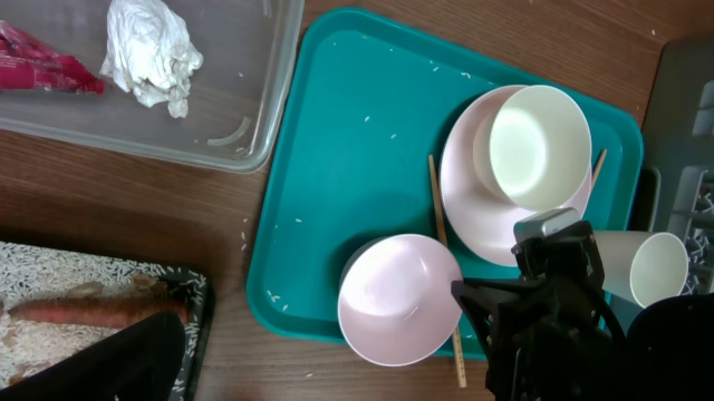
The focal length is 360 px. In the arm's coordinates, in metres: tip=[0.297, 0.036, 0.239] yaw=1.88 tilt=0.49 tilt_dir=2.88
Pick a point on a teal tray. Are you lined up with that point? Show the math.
Teal tray: at (387, 82)
Where the gripper would land: (282, 224)
Gap right in the image ≈ 0.100 m
Gap up in the image ≈ 0.135 m
Image right, in the arm's axes = (cos(yaw), sin(yaw)) = (cos(1.88), sin(1.88)) = (-0.304, 0.953)
Image up, in the arm's axes = (-sin(yaw), cos(yaw)) = (-0.953, -0.304)
Move = gap right × image right + gap up × image up = 0.100 × (-0.304, 0.953) + 0.135 × (-0.953, -0.304) = (-0.159, 0.054) m
Target = tip + move = (0.297, 0.036) + (-0.159, 0.054) = (0.138, 0.090) m
Length of the move = √((-0.159)² + 0.054²) = 0.168 m
Lined up (within 0.02 m)? 0.168 ≥ 0.02, so no
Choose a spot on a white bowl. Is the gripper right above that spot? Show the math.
White bowl: at (397, 306)
Where the gripper would land: (282, 224)
Gap right in the image ≈ 0.110 m
Gap up in the image ≈ -0.082 m
Image right, in the arm's axes = (cos(yaw), sin(yaw)) = (cos(1.88), sin(1.88)) = (-0.304, 0.953)
Image up, in the arm's axes = (-sin(yaw), cos(yaw)) = (-0.953, -0.304)
Move = gap right × image right + gap up × image up = 0.110 × (-0.304, 0.953) + (-0.082) × (-0.953, -0.304) = (0.045, 0.130) m
Target = tip + move = (0.297, 0.036) + (0.045, 0.130) = (0.342, 0.166) m
Length of the move = √(0.045² + 0.130²) = 0.138 m
Lined up (within 0.02 m)? 0.138 ≥ 0.02, so no
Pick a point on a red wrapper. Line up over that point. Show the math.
Red wrapper: at (36, 68)
Where the gripper would land: (282, 224)
Gap right in the image ≈ -0.170 m
Gap up in the image ≈ 0.116 m
Image right, in the arm's axes = (cos(yaw), sin(yaw)) = (cos(1.88), sin(1.88)) = (-0.304, 0.953)
Image up, in the arm's axes = (-sin(yaw), cos(yaw)) = (-0.953, -0.304)
Move = gap right × image right + gap up × image up = -0.170 × (-0.304, 0.953) + 0.116 × (-0.953, -0.304) = (-0.059, -0.197) m
Target = tip + move = (0.297, 0.036) + (-0.059, -0.197) = (0.238, -0.161) m
Length of the move = √((-0.059)² + (-0.197)²) = 0.206 m
Lined up to begin with (within 0.02 m)? 0.206 ≥ 0.02, so no
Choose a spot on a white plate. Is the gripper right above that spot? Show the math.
White plate: at (482, 216)
Where the gripper would land: (282, 224)
Gap right in the image ≈ 0.206 m
Gap up in the image ≈ 0.004 m
Image right, in the arm's axes = (cos(yaw), sin(yaw)) = (cos(1.88), sin(1.88)) = (-0.304, 0.953)
Image up, in the arm's axes = (-sin(yaw), cos(yaw)) = (-0.953, -0.304)
Move = gap right × image right + gap up × image up = 0.206 × (-0.304, 0.953) + 0.004 × (-0.953, -0.304) = (-0.066, 0.195) m
Target = tip + move = (0.297, 0.036) + (-0.066, 0.195) = (0.231, 0.231) m
Length of the move = √((-0.066)² + 0.195²) = 0.206 m
Lined up (within 0.02 m)? 0.206 ≥ 0.02, so no
